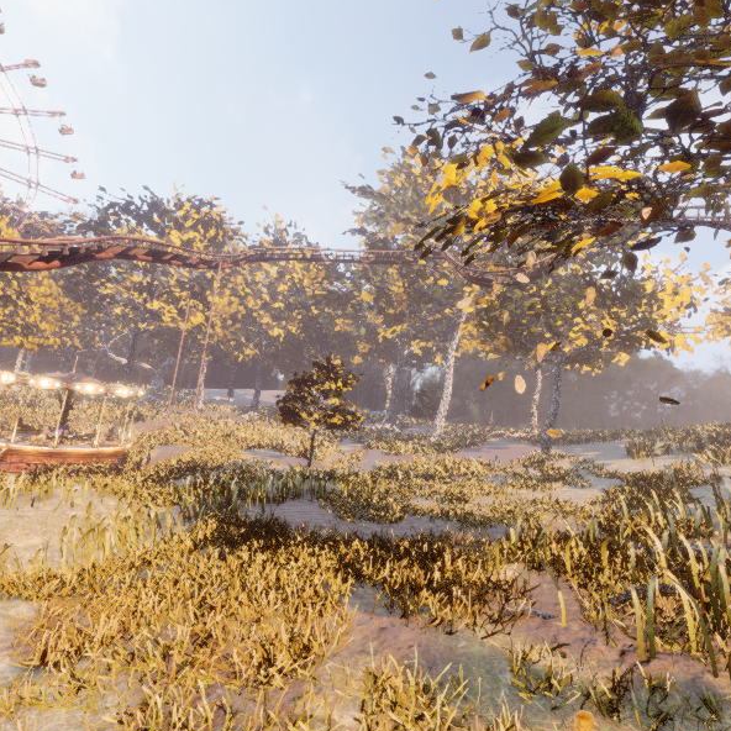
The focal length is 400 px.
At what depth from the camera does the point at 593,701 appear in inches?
167

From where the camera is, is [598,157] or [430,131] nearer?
[598,157]

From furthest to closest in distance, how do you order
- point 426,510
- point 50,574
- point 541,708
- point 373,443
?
point 373,443
point 426,510
point 50,574
point 541,708

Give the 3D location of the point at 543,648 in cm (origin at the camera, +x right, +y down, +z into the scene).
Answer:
(231, 366, 500)

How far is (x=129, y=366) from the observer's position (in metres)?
54.5

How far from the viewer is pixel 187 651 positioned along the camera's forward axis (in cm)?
579

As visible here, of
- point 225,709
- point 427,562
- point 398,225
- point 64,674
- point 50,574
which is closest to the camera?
point 225,709

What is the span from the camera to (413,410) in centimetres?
5089

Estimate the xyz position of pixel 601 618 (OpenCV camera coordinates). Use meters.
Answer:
(3.39, 3.61, 5.53)

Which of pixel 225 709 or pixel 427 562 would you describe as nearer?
pixel 225 709

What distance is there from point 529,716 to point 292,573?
4991mm

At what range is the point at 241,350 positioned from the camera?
77007mm

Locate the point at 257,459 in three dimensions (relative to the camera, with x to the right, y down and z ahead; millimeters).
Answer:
(-7187, 6340, 26567)

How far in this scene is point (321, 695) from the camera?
15.2ft

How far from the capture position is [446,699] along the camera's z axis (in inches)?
175

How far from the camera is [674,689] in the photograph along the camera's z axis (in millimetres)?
4256

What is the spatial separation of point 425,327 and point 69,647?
174 ft

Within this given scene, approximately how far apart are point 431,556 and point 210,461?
20002 mm

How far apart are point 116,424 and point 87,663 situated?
43365 mm

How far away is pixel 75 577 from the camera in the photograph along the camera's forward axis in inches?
314

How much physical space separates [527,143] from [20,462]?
27838 millimetres

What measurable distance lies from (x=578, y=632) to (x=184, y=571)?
23.9 feet

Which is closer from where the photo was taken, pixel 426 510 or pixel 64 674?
pixel 64 674
